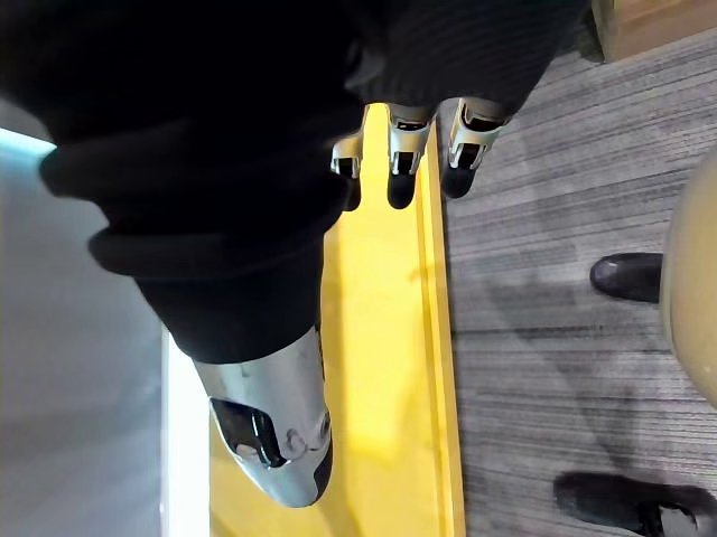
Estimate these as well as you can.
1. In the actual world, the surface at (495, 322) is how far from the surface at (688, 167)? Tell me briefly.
Straight line: 0.348 m.
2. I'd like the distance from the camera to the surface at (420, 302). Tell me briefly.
0.449 m or so.
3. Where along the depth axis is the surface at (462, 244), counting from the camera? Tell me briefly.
0.646 m from the camera.
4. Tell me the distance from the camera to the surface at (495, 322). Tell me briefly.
Estimated at 0.604 m.
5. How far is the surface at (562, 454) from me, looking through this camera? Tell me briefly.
Maybe 0.538 m.
